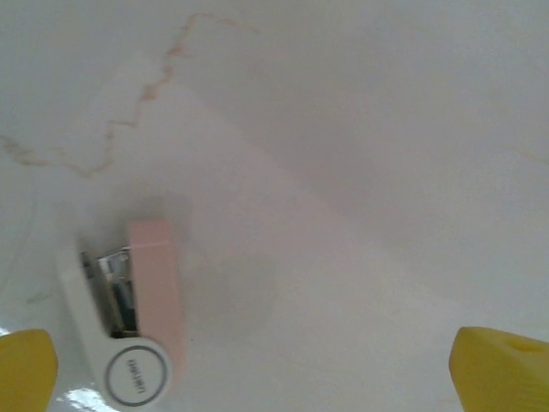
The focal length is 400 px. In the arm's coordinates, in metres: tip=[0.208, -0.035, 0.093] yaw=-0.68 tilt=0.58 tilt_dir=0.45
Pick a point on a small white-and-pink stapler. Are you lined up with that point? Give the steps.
Small white-and-pink stapler: pixel (121, 292)
Spot straight below the gripper: (202, 294)
Error right in the image ≈ -0.032 m
Error up in the image ≈ 0.005 m
Image right, in the arm's axes = (cos(yaw), sin(yaw)) = (cos(-0.68), sin(-0.68)) = (0.778, -0.629)
Image up, in the arm's axes = (-sin(yaw), cos(yaw)) = (0.629, 0.778)
Move = error right × image right + error up × image up = -0.032 × (0.778, -0.629) + 0.005 × (0.629, 0.778) = (-0.022, 0.024) m
New position = tip + move = (0.208, -0.035) + (-0.022, 0.024) = (0.186, -0.011) m
Distance to move = √((-0.022)² + 0.024²) = 0.033 m
Lined up (within 0.02 m)? 0.033 ≥ 0.02, so no
